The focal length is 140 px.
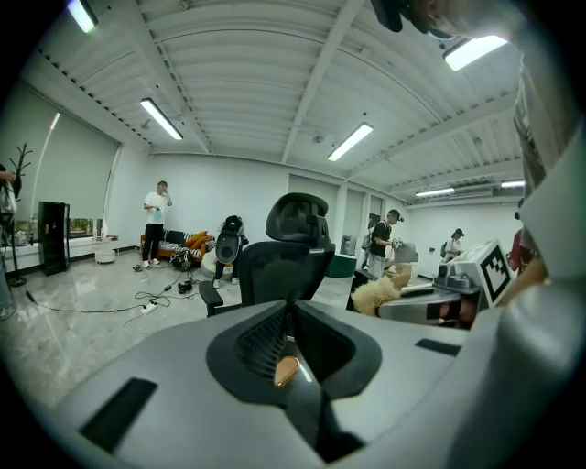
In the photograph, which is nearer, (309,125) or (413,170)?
(309,125)

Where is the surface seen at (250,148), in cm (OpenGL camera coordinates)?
(-102.5, 207.6, -299.5)

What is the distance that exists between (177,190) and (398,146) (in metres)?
5.002

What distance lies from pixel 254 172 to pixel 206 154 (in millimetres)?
1356

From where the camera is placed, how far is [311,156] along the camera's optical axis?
3107mm

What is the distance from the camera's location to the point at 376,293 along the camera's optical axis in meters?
0.148

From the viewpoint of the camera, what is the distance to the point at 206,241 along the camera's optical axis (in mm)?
2734

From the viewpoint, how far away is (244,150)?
9.889 feet

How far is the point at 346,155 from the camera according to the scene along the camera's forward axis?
2814 mm

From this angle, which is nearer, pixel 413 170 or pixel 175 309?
pixel 175 309

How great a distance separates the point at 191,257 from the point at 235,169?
90.60 inches

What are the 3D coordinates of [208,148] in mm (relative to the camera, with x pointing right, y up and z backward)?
(-2023, 2040, -2712)

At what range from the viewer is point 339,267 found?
3366 millimetres

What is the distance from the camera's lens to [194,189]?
2.907 metres

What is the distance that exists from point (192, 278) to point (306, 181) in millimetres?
3487

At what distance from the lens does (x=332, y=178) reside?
379.4 cm

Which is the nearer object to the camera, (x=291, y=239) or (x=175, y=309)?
(x=291, y=239)

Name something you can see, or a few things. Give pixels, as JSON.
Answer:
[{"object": "knob", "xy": [287, 371]}]
